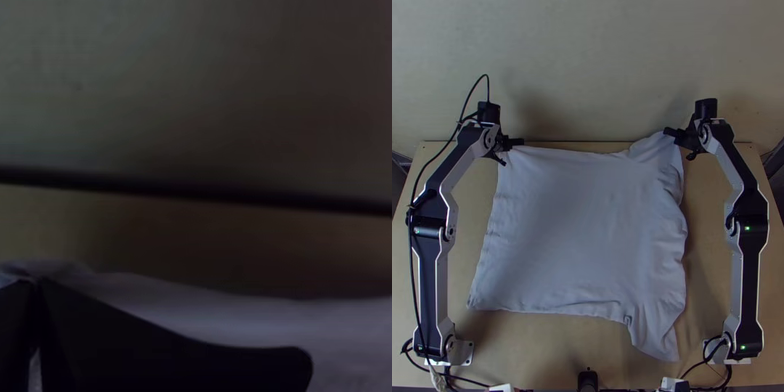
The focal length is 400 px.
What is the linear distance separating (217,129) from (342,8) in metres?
0.084

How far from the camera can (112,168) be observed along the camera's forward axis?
0.207 metres

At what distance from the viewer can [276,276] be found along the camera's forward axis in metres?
0.209

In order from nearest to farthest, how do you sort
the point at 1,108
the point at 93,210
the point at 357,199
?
the point at 1,108 < the point at 93,210 < the point at 357,199

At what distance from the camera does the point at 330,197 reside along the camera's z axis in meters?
0.260

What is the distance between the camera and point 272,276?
20.7 cm

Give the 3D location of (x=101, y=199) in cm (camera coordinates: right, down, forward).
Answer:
(-4.6, 0.2, 19.0)

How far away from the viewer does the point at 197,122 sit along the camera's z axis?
184 millimetres

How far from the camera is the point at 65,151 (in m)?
0.190

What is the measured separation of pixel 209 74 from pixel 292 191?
115 mm

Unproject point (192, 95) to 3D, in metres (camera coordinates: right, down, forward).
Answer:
(0.000, -0.043, 0.168)

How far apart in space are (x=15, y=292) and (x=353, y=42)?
6.14 inches

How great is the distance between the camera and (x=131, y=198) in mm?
196

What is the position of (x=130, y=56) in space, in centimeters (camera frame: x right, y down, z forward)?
(-2.3, -5.3, 14.4)

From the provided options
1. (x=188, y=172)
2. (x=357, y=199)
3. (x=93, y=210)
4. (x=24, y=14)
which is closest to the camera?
(x=24, y=14)

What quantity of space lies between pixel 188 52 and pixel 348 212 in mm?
186

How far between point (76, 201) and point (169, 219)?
4.8 centimetres

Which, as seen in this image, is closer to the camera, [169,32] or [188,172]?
[169,32]

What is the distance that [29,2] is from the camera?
11.4cm

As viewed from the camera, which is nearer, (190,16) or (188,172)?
(190,16)

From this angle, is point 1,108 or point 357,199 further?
point 357,199

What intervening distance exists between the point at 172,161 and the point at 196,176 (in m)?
0.020

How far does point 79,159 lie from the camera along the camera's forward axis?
7.78 inches
